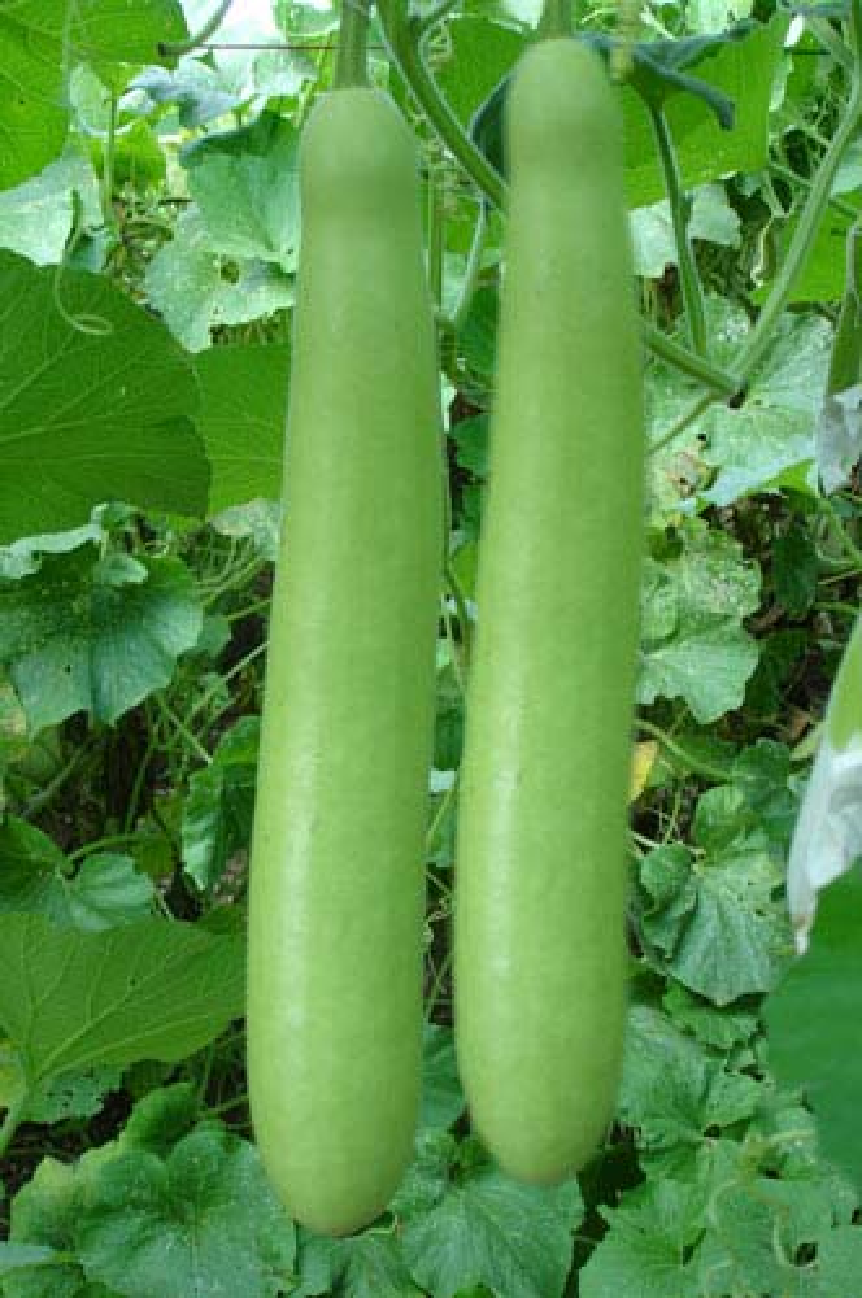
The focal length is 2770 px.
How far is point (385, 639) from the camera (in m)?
1.107
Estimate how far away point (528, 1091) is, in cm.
107.2
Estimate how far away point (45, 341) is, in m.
1.637
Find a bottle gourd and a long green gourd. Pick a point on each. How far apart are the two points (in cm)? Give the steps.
Bottle gourd: at (556, 639), depth ≈ 108.7 cm
Long green gourd: at (351, 689), depth ≈ 110.3 cm
Offset across the image ≈ 8.3 cm
Depth offset = 110.3 - 108.7 = 1.6 cm
Distance = sqrt(offset across the image^2 + depth offset^2) = sqrt(8.3^2 + 1.6^2) = 8.5 cm
